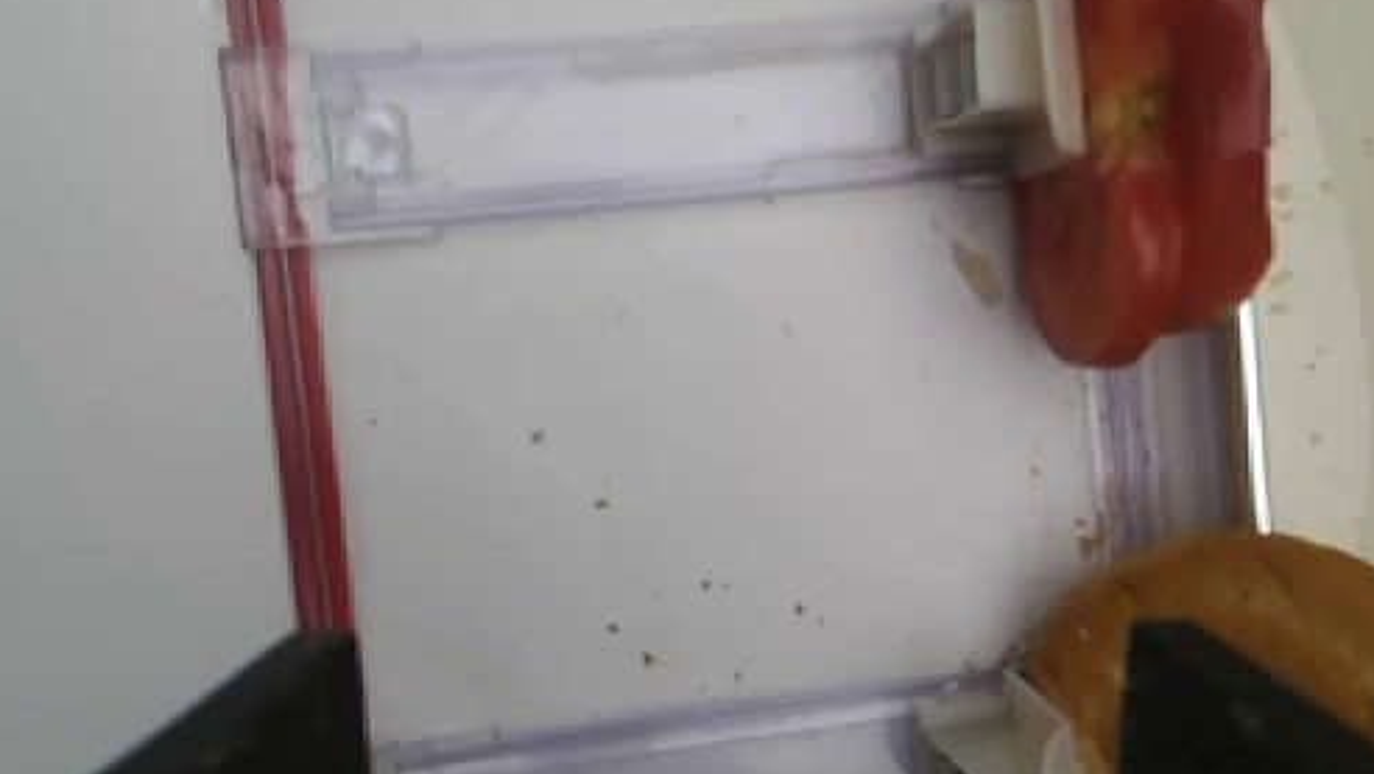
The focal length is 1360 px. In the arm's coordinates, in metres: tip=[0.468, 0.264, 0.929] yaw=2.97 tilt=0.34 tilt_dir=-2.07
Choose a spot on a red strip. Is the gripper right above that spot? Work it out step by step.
Red strip: pixel (316, 554)
Spot straight below the gripper: (646, 504)
Error right in the picture ≈ -0.065 m
Error up in the picture ≈ -0.009 m
Picture right, in the arm's axes = (cos(yaw), sin(yaw)) = (cos(2.97), sin(2.97)) = (-0.985, 0.171)
Picture up, in the arm's axes = (-sin(yaw), cos(yaw)) = (-0.171, -0.985)
Move = error right × picture right + error up × picture up = -0.065 × (-0.985, 0.171) + (-0.009) × (-0.171, -0.985) = (0.066, -0.002) m
Goal = tip + move = (0.468, 0.264) + (0.066, -0.002) = (0.534, 0.262) m
Length of the move = √(0.066² + (-0.002)²) = 0.066 m
Lined up (within 0.02 m)? 0.066 ≥ 0.02, so no
